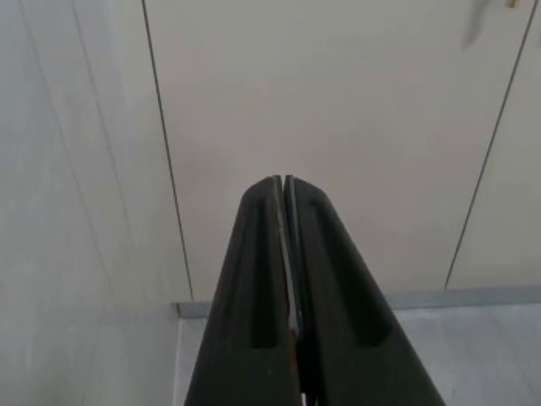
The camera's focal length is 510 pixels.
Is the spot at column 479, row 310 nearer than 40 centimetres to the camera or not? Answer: no
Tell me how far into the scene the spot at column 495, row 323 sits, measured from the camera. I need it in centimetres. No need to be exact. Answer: Its depth is about 90 centimetres.
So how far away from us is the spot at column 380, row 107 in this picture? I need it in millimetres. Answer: It's roughly 619 millimetres from the lens.
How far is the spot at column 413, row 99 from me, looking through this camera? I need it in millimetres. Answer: 616 millimetres from the camera.
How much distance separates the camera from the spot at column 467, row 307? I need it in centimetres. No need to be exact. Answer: The spot at column 467, row 307 sits about 91 centimetres away.
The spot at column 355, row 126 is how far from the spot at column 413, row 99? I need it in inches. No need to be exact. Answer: 3 inches
